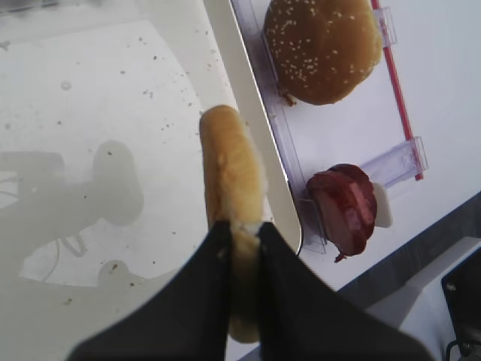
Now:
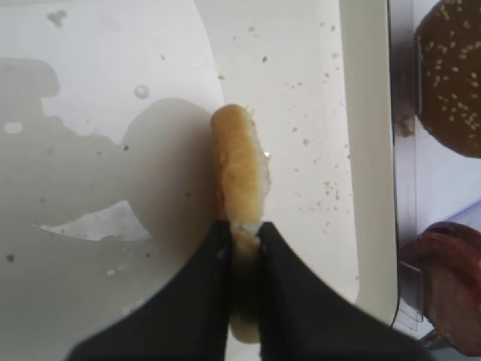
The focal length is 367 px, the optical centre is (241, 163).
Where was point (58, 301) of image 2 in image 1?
[24, 229]
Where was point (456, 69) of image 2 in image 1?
[282, 42]
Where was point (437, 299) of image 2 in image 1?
[326, 218]
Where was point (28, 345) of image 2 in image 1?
[7, 260]
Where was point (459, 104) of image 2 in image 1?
[291, 65]
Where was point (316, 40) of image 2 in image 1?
[194, 42]
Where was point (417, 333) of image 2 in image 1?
[326, 256]
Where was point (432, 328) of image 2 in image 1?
[336, 248]
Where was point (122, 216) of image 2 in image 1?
[63, 170]
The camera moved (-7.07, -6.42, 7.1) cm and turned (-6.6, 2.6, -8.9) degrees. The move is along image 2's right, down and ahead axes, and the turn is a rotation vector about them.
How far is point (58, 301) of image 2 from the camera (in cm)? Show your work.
Match in image 1: (24, 229)
Lens distortion: small
Without the rotation = (24, 229) rotated by (6.6, -2.6, 8.9) degrees = (-2, 151)
Shift in y = 151 - 301 = -150 px
Pixels from centre = 151 - 163 = -12 px
Depth = (focal length · move down - pixels from centre · move ahead) / shift = (367 · (-6.42) - (-12) · 7.1) / (-150) = (-2356.14 - (-85.2)) / (-150) = -2270.94 / (-150) = 15.1 cm
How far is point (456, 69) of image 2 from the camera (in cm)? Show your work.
Match in image 1: (282, 42)
Lens distortion: small
Without the rotation = (282, 42) rotated by (6.6, -2.6, 8.9) degrees = (289, 1)
Shift in x = 289 - 456 = -167 px
Pixels from centre = 289 - 241 = 48 px
Depth = (focal length · move right - pixels from centre · move ahead) / shift = (367 · (-7.07) - 48 · 7.1) / (-167) = (-2594.69 - 340.8) / (-167) = -2935.49 / (-167) = 17.6 cm
